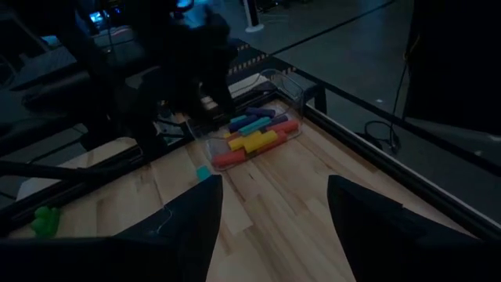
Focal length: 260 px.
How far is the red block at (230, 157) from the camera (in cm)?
59.1
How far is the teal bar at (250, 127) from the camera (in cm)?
63.4
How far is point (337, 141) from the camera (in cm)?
55.8
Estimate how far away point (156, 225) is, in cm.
6.4
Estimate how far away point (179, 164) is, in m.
0.612
